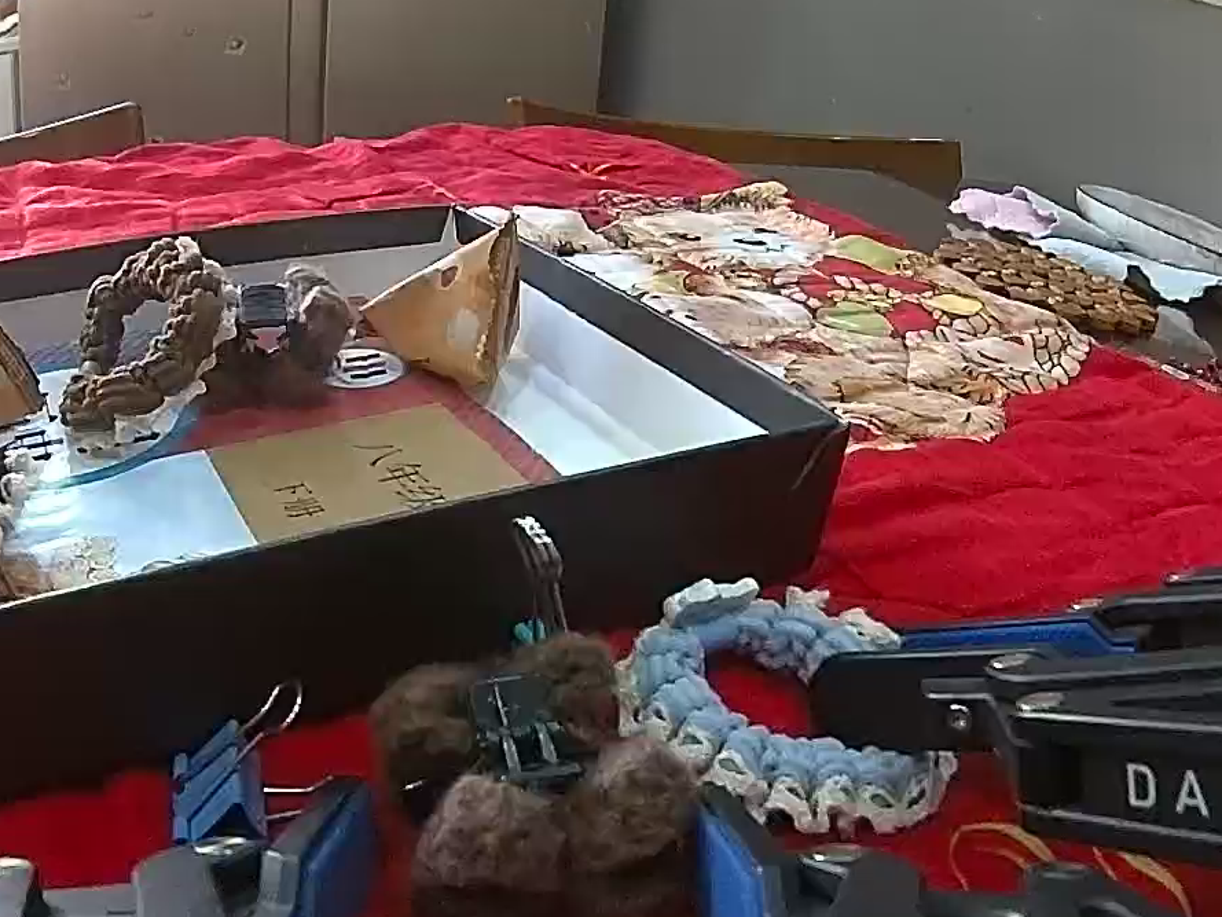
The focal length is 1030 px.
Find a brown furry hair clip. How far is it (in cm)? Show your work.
Position in the image: (561, 825)
Edges: (420, 832), (690, 771)
Size in the image = √((690 - 420)² + (832 - 771)²) = 277 px
Real size ≈ 3.9 cm
Depth = focal length · real size / size in the image = 1030 · 3.9 / 277 = 14.5 cm
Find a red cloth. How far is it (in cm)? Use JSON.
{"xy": [1127, 479], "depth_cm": 32.0}
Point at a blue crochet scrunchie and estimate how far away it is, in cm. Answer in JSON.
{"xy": [814, 782], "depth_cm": 17.7}
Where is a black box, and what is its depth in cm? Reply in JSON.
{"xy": [58, 689], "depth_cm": 15.9}
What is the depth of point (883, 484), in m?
0.288
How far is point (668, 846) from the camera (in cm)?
13.8
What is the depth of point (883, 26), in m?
1.097
